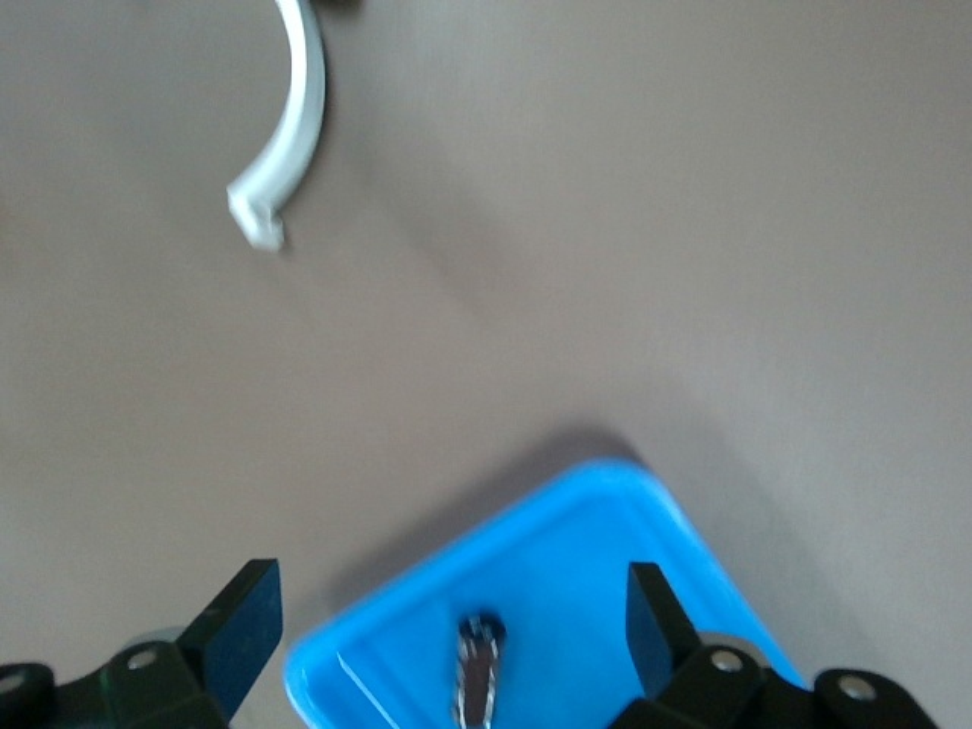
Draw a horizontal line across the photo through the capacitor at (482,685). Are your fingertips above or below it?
above
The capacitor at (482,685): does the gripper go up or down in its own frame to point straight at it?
down
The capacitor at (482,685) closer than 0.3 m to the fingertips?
yes
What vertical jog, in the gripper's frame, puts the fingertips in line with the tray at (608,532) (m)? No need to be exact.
0.05 m down
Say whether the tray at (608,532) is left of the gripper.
no
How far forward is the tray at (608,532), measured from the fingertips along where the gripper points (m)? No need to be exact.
approx. 0.17 m
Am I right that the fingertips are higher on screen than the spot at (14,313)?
no
